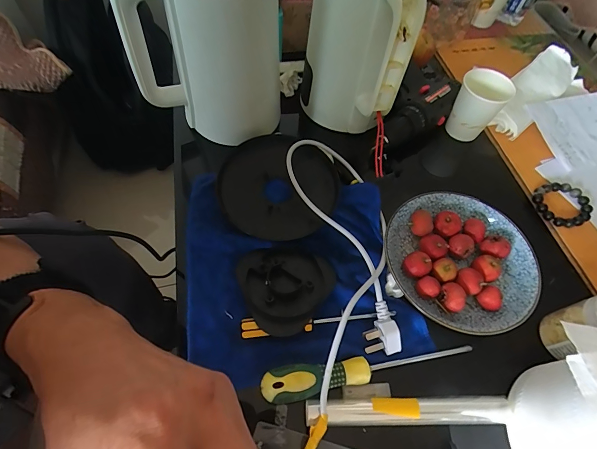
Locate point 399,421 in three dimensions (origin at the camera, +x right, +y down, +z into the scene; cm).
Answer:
(9.7, 19.0, 32.9)

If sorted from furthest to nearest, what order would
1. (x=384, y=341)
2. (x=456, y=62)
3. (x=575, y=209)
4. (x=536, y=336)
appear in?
(x=456, y=62)
(x=575, y=209)
(x=536, y=336)
(x=384, y=341)

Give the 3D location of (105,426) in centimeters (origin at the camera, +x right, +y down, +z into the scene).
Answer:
(-8.3, 8.7, 14.7)

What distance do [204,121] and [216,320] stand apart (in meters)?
0.28

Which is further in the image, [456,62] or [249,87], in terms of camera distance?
[456,62]

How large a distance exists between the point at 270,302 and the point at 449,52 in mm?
590

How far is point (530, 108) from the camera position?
1.785 feet

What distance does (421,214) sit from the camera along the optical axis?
42.3 cm

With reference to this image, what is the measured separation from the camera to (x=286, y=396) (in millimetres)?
321

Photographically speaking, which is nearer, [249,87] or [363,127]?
[249,87]

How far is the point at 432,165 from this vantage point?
59.9cm

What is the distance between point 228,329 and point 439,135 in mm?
440

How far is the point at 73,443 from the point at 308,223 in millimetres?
320

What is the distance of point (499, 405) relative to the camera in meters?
0.34

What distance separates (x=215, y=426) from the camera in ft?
0.53

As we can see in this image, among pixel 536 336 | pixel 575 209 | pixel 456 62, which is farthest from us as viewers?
pixel 456 62

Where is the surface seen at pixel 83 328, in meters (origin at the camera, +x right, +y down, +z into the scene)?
(-0.123, 0.060, 0.195)

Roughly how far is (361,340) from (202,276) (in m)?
0.19

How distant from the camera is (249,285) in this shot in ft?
1.27

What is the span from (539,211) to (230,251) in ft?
1.39

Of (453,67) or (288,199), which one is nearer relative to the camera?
(288,199)

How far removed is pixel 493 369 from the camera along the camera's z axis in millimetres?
410

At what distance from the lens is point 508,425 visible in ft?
1.10
